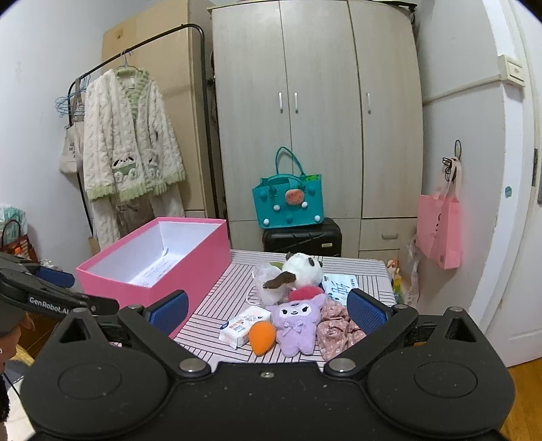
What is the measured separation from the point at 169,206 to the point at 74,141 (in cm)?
69.9

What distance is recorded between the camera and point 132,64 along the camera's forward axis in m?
1.105

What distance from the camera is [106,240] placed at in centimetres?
96.1

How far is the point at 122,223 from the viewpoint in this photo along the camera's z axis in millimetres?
1474

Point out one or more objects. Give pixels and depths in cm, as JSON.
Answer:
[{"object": "white tissue pack", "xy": [244, 325], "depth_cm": 35.7}, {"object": "wardrobe", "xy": [314, 118], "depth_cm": 107.0}, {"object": "hanging cardigan", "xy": [130, 135], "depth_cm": 94.4}, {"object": "white fluffy toy", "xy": [271, 284], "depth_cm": 40.1}, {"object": "orange sponge", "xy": [261, 337], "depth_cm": 33.0}, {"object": "purple plush", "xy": [298, 323], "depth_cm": 34.1}]

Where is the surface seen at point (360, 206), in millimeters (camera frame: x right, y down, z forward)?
(472, -147, 1208)

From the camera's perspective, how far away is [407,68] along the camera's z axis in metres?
0.900

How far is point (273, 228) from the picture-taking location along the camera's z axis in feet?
3.653

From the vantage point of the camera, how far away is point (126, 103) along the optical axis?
0.891m

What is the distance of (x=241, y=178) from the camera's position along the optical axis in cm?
121.1

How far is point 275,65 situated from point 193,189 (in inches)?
31.56

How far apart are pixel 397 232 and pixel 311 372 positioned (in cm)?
137.0

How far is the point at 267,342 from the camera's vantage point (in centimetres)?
32.7

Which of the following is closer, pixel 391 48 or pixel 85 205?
pixel 391 48

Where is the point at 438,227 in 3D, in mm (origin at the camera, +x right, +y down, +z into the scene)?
(695, -32, 855)

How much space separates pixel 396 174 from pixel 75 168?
69.01 inches

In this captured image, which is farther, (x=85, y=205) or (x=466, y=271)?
(x=85, y=205)

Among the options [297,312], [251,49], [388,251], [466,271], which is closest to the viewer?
[297,312]
